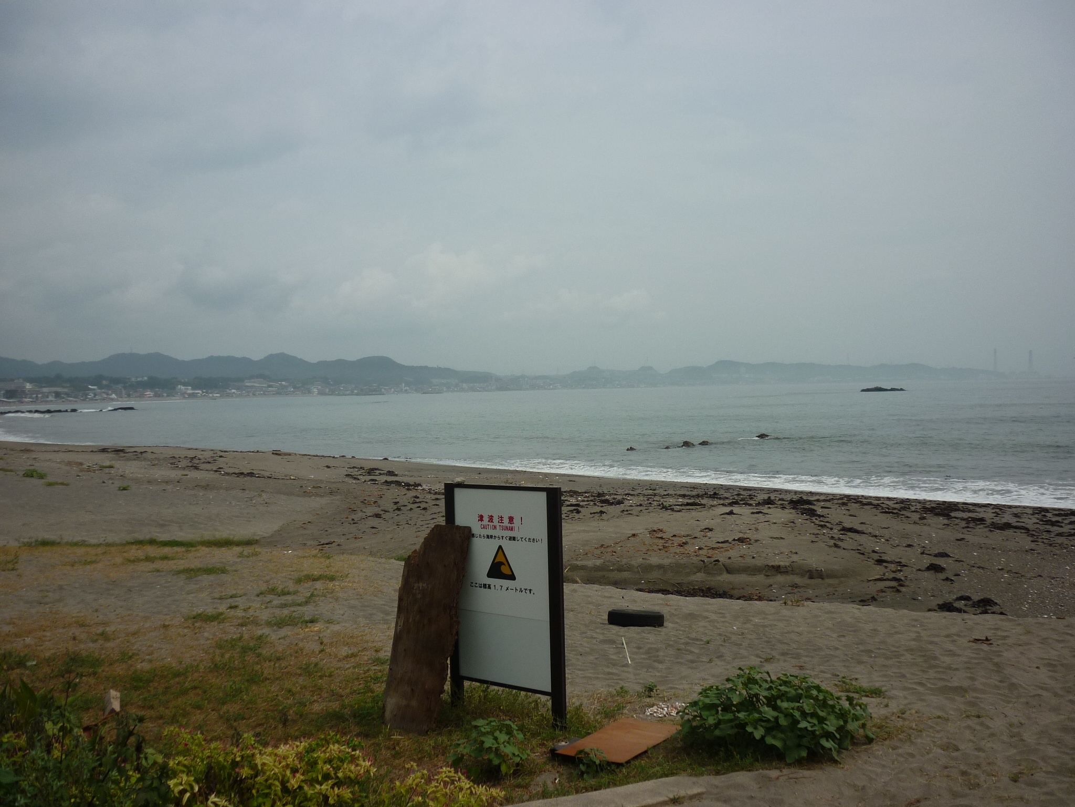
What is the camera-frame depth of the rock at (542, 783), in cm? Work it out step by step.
Opposite edges: (530, 783), (558, 780)
Real size parallel to the image plane ~ 17.7 cm
Apparent size = sqrt((558 - 530)**2 + (783 - 780)**2) = 28 px
Focal length ~ 1030 px
Distance from the camera = focal length * real size / apparent size = 1030 * 17.7 / 28 = 651.1 cm
